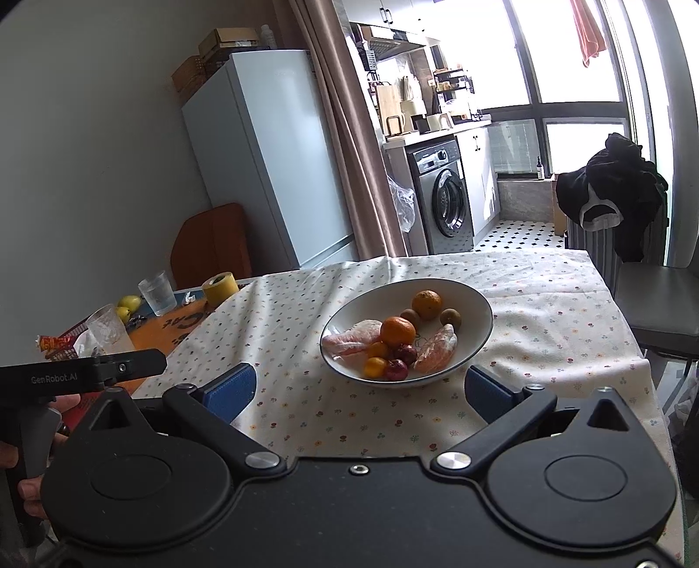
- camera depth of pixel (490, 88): 226 cm
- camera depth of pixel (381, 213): 142 cm
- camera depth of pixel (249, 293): 67 cm
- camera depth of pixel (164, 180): 123 cm
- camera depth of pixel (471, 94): 227 cm
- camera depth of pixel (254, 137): 101 cm
